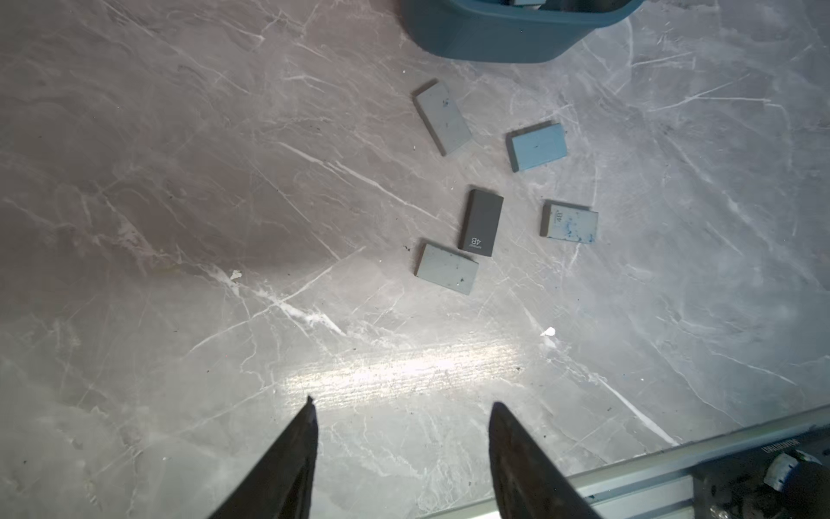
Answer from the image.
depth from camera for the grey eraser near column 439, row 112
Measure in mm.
212 millimetres.
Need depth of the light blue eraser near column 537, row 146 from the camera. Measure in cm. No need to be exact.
23 centimetres.
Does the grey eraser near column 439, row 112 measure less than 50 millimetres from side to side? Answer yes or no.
Yes.
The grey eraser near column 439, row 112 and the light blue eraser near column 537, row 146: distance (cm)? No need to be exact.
8 centimetres.
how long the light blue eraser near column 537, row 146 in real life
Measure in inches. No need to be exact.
2 inches.
